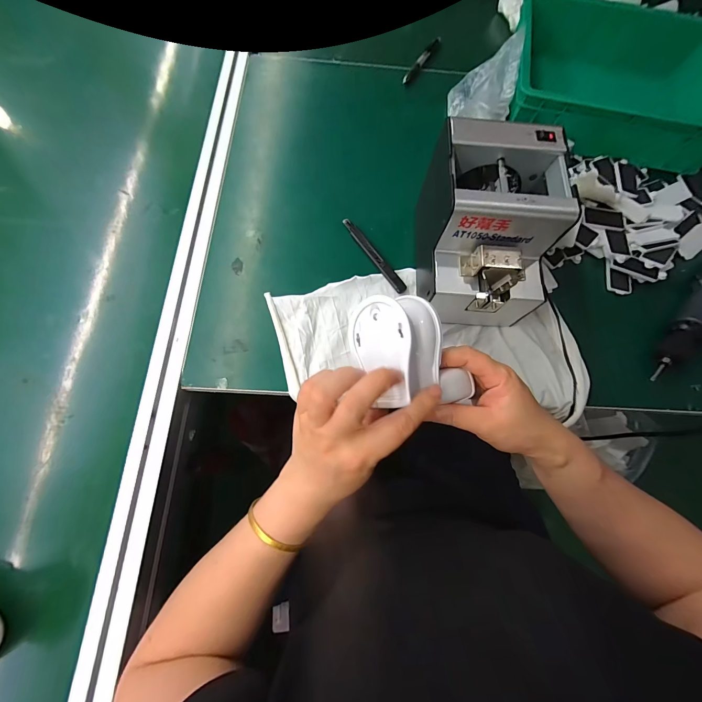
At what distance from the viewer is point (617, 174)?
475 mm

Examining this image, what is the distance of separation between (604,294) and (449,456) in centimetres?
33.5

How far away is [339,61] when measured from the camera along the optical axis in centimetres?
55.5

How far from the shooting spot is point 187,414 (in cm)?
39.5

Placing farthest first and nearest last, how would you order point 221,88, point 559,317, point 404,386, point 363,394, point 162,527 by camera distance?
1. point 221,88
2. point 559,317
3. point 162,527
4. point 404,386
5. point 363,394

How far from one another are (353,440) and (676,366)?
43.5 centimetres

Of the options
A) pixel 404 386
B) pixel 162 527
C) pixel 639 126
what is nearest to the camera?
pixel 404 386

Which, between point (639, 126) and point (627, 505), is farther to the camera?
point (639, 126)

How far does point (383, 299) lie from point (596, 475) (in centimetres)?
24.7

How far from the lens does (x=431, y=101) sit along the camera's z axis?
0.545 m

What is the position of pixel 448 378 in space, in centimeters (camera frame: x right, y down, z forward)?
(8.5, 2.4, 26.9)

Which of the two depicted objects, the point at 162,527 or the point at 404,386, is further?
the point at 162,527

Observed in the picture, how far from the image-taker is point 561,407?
1.262 feet

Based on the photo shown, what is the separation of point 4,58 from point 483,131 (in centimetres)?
167.0

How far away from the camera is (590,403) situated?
382mm

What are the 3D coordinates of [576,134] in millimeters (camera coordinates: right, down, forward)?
(342, -328, 470)

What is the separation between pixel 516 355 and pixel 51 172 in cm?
179.9

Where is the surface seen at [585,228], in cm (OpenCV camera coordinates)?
(33.2, -17.3, 43.7)

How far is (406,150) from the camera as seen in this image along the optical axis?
59.0cm

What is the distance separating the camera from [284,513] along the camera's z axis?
258 millimetres

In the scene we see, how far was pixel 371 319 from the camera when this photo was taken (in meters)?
0.257

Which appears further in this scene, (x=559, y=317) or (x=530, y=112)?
(x=530, y=112)

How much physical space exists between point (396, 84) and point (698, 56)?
47.0cm
